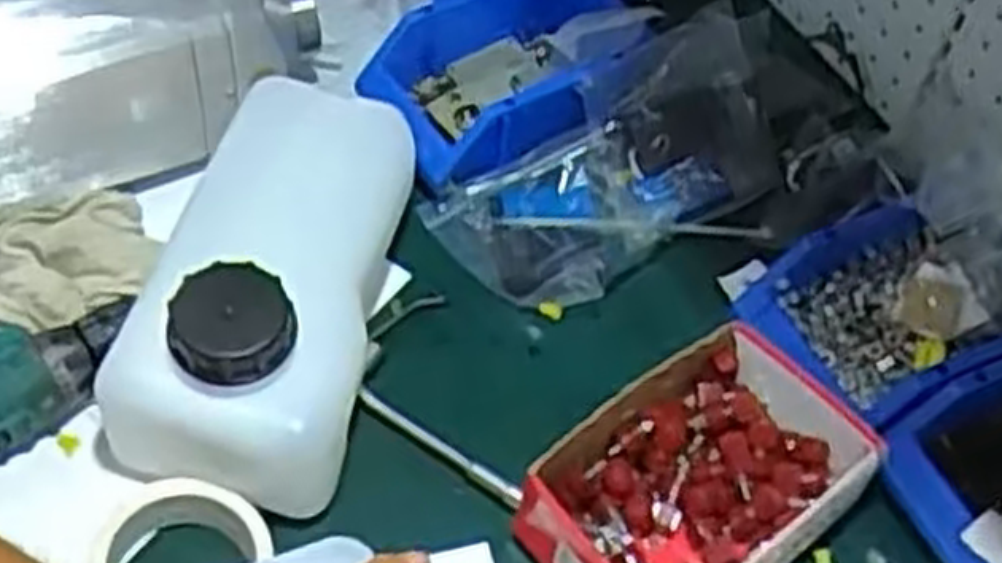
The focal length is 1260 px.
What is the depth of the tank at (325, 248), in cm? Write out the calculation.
Edges: (309, 82), (204, 480)
Actual size ≈ 24.5 cm
Size in the image = √((309 - 204)² + (480 - 82)²) = 412 px
Distance from the camera = focal length · actual size / size in the image = 1260 · 24.5 / 412 = 74.9 cm
